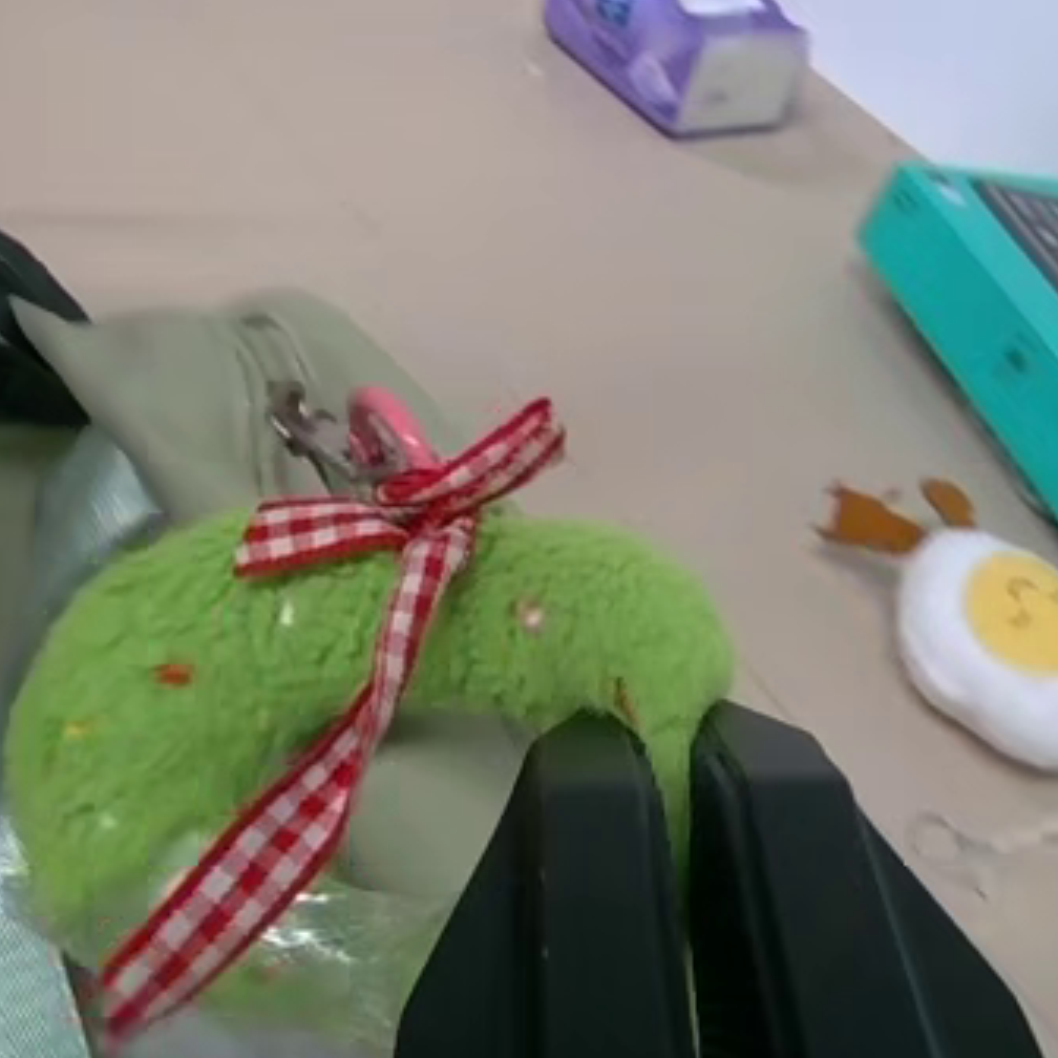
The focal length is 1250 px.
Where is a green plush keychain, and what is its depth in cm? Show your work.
Position in the image: (225, 675)
Edge pixels: (39, 920), (655, 552)
Apparent size = sqrt((655 - 39)^2 + (920 - 552)^2) = 718 px
True size: about 6.6 cm
Depth = focal length * true size / apparent size = 1250 * 6.6 / 718 = 11.5 cm
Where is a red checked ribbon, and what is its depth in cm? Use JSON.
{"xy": [420, 517], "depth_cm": 11.7}
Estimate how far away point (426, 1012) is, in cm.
6.8
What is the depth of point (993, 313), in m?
0.517
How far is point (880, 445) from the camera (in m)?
0.510
